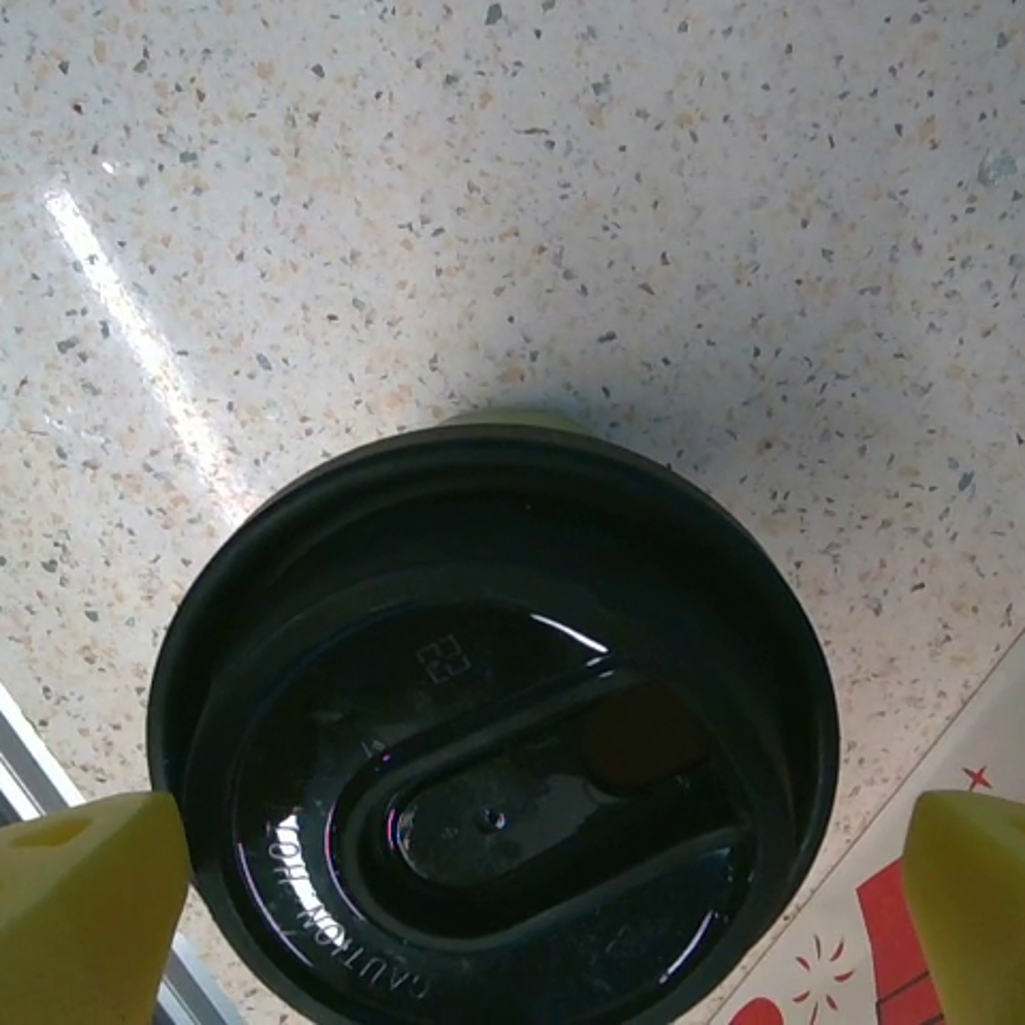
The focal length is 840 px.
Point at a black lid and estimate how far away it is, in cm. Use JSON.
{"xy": [492, 710], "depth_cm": 9.3}
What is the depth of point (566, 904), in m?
0.099
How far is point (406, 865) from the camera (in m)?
0.100
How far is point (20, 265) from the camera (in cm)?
19.3
